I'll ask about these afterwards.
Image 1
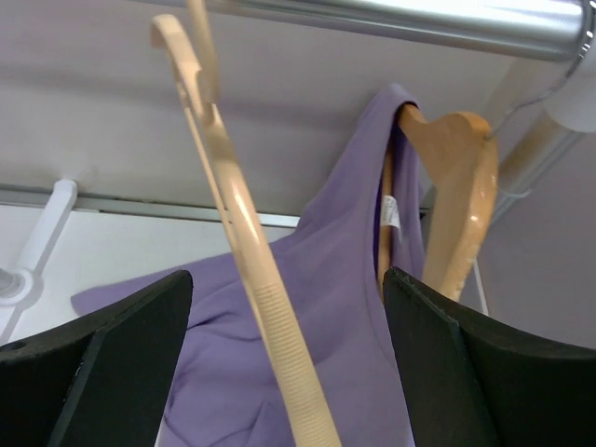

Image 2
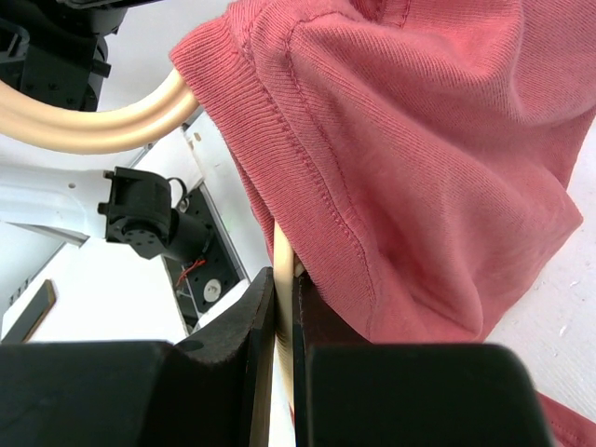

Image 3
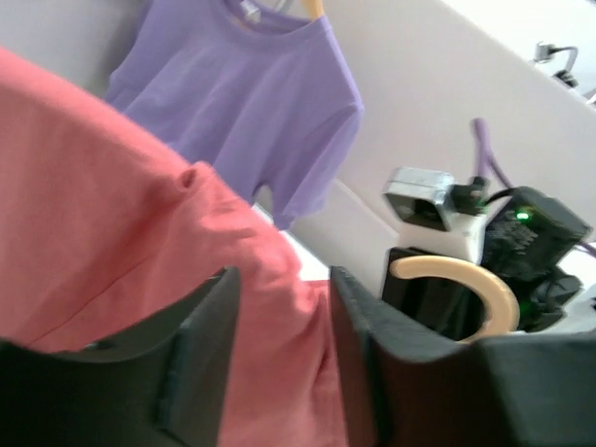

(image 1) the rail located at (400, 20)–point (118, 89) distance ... 42 cm
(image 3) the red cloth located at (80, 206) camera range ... 17 cm
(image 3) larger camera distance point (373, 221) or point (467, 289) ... point (373, 221)
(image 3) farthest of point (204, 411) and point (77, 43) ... point (77, 43)
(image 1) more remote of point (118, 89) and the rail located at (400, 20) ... point (118, 89)
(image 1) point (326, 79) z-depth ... 42 cm
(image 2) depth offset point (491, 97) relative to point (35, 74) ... -13 cm
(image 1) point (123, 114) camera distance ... 48 cm
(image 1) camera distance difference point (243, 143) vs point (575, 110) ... 38 cm
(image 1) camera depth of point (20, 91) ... 45 cm
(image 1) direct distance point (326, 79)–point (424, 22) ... 32 cm
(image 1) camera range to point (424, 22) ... 12 cm
